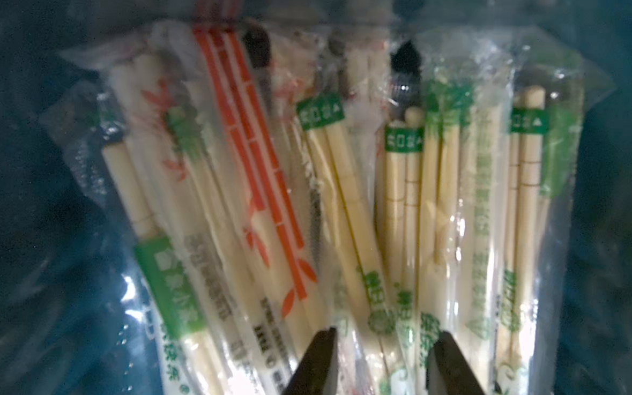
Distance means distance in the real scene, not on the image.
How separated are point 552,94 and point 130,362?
5.53 inches

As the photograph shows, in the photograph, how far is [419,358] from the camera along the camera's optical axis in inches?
4.06

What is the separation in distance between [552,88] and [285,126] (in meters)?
0.071

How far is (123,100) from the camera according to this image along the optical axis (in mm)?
93

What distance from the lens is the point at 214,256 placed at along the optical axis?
101 mm

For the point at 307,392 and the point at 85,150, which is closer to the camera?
the point at 307,392

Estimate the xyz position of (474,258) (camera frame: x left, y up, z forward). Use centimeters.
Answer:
(-4.3, -1.5, 9.4)

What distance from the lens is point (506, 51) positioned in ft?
0.269

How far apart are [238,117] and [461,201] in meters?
0.061

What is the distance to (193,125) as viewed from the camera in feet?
0.308

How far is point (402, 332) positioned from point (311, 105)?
0.207ft

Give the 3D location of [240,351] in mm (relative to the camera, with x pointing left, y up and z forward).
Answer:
(19, -38, 108)

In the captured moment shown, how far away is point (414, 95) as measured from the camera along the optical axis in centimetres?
8.9

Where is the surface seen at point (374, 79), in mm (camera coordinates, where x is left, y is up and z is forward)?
(-16, 29, 89)

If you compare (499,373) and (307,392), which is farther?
(499,373)

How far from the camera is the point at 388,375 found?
0.105 m

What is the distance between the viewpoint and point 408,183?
3.65 inches

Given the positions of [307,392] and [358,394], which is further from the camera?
[358,394]

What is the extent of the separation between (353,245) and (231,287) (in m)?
0.034

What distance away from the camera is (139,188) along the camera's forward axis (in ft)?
0.326
